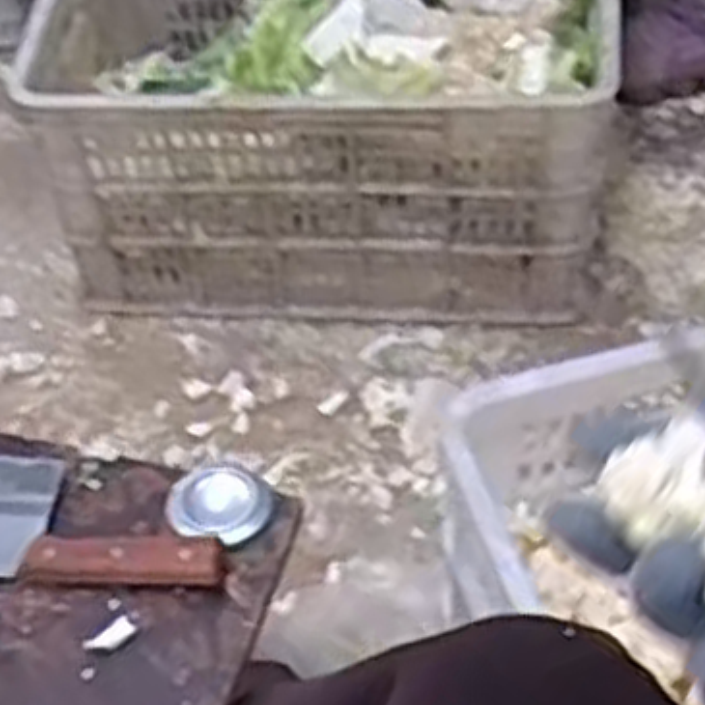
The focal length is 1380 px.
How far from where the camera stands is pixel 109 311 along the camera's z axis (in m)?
1.435

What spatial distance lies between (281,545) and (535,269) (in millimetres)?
599

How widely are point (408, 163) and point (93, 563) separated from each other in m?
0.577

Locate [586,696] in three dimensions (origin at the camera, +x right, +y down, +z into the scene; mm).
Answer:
(90, 132, 528)

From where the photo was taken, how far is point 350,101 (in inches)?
48.20

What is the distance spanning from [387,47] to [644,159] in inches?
16.51

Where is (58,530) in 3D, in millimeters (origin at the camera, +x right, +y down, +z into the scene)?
(-187, 113, 866)

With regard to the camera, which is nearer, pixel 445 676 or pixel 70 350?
pixel 445 676

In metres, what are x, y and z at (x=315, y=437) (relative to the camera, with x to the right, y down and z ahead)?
(-0.035, 0.080, 1.300)

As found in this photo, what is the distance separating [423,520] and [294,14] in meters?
0.496

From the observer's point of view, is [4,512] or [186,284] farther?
[186,284]

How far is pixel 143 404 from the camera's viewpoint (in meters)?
1.345

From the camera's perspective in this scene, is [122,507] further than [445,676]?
Yes

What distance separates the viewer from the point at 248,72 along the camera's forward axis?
52.50 inches

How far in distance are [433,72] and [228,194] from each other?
0.217 m

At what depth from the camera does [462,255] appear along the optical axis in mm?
1352

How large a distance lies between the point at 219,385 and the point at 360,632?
36.1cm

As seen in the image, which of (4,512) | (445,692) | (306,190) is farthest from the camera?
(306,190)

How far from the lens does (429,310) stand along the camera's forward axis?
139.8 centimetres

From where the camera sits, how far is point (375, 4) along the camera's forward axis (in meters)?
1.380

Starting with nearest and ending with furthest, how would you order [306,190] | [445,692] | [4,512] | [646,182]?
[445,692]
[4,512]
[306,190]
[646,182]

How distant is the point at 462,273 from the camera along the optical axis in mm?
1368

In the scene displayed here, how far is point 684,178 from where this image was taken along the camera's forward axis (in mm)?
1567
